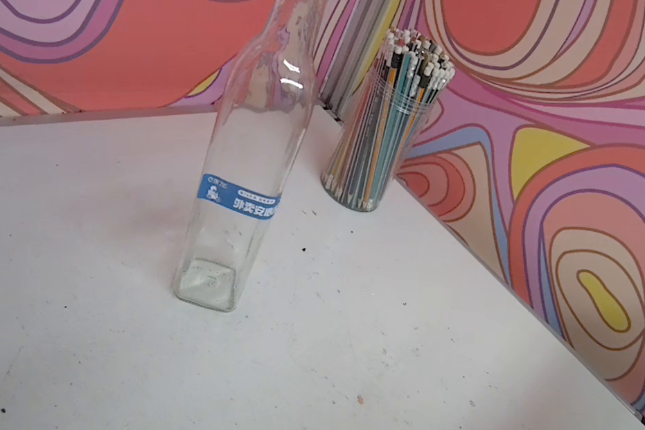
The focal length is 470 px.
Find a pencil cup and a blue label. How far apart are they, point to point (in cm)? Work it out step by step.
Pencil cup: at (377, 131), depth ≈ 52.6 cm
Blue label: at (220, 191), depth ≈ 31.3 cm
Offset across the image ≈ 15.3 cm
Depth offset = 52.6 - 31.3 = 21.3 cm
Straight-line distance = √(offset across the image² + depth offset²) = √(15.3² + 21.3²) = 26.2 cm
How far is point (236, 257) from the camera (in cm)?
35.4
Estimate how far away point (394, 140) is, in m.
0.53
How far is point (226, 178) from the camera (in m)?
0.31
